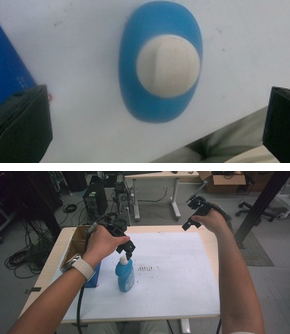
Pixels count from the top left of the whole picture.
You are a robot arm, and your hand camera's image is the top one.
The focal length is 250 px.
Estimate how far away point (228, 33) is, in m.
0.310
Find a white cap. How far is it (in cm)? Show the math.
Pixel: (169, 66)
Endpoints: (137, 66), (200, 66)
Span in the image = 200 − 137 = 63 px
Actual span ≈ 3.2 cm
Distance = focal length × actual span / span in the image = 250 × 3.2 / 63 = 12.7 cm
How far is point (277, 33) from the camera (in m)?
0.311
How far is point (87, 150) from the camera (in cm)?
34.2
